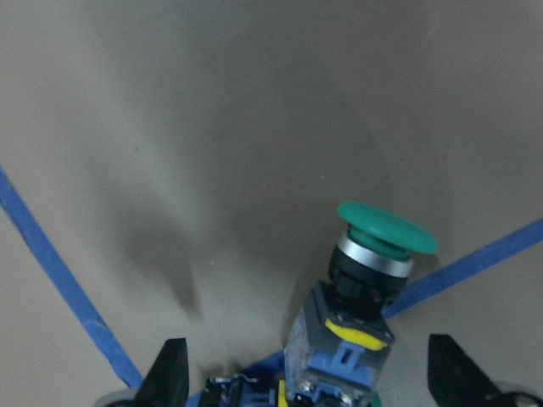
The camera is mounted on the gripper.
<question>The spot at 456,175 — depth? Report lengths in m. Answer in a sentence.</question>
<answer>Seen from the camera, the spot at 456,175 lies at a depth of 0.167 m.</answer>
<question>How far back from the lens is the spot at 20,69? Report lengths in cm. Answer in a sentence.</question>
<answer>The spot at 20,69 sits 15.8 cm from the camera.</answer>
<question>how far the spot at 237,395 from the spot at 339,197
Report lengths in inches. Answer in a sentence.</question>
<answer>The distance separating the spot at 237,395 and the spot at 339,197 is roughly 3.8 in.</answer>
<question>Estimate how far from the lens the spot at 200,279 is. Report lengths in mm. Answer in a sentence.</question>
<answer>The spot at 200,279 sits 175 mm from the camera.</answer>
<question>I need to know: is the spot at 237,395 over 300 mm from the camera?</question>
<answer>no</answer>
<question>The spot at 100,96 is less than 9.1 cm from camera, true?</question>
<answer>no</answer>
